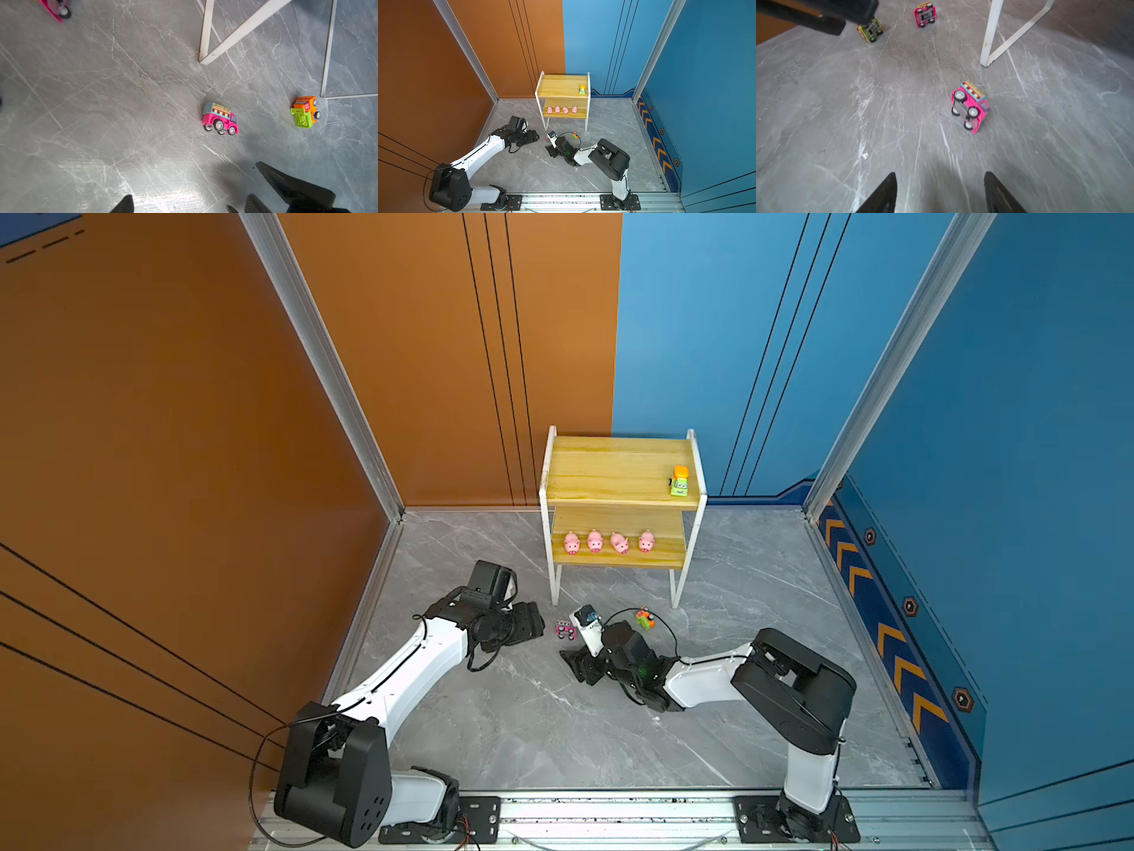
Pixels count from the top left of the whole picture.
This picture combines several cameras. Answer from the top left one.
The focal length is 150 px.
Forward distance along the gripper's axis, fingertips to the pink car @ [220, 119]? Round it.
Roughly 11 cm.
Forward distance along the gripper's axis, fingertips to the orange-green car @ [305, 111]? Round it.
Roughly 17 cm.
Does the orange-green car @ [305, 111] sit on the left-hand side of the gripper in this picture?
no
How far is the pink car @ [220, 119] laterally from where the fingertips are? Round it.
4 cm right or so.
